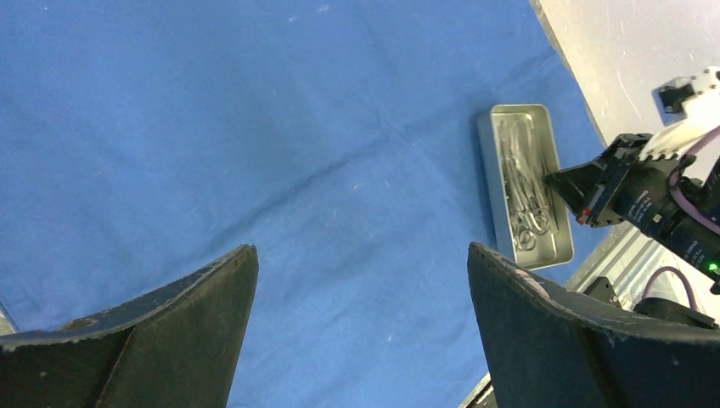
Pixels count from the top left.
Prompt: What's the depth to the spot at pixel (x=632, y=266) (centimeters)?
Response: About 60.6 cm.

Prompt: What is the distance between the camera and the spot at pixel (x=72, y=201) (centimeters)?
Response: Its depth is about 29.2 cm.

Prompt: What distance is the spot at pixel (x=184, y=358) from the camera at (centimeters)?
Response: Somewhere near 8.8 cm.

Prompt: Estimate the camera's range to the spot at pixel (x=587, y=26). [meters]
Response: Close to 0.596 m.

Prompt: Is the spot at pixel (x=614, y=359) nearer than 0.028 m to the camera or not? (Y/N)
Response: N

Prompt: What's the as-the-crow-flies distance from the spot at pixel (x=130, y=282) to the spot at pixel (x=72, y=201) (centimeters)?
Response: 7.9 cm or so.

